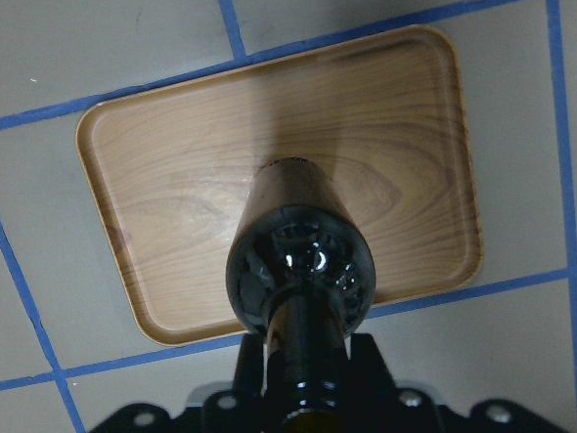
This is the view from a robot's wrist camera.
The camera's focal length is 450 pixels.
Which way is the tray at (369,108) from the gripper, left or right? Right.
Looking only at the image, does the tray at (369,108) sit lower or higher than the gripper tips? Higher.
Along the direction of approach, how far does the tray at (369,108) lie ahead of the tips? 8.4 inches.
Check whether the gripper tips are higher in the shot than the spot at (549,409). Yes.
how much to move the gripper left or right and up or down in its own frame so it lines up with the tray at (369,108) Right: 2.6 inches, up: 4.3 inches.
